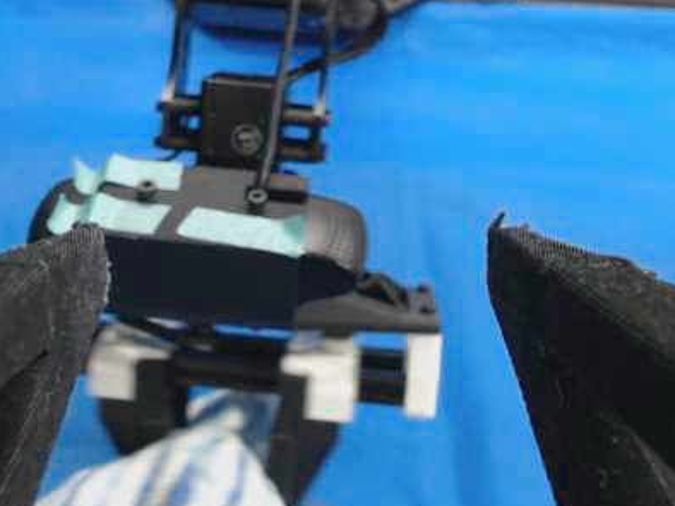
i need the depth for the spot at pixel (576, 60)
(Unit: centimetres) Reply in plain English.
In this image, the depth of the spot at pixel (576, 60) is roughly 72 centimetres.
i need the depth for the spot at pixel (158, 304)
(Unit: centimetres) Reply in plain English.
In this image, the depth of the spot at pixel (158, 304) is roughly 31 centimetres.
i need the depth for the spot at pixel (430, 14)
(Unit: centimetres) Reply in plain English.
In this image, the depth of the spot at pixel (430, 14) is roughly 74 centimetres.
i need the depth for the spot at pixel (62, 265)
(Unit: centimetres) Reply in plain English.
In this image, the depth of the spot at pixel (62, 265) is roughly 14 centimetres.
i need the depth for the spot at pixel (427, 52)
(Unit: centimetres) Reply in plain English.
In this image, the depth of the spot at pixel (427, 52) is roughly 71 centimetres.
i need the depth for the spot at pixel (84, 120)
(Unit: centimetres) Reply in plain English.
In this image, the depth of the spot at pixel (84, 120) is roughly 63 centimetres.
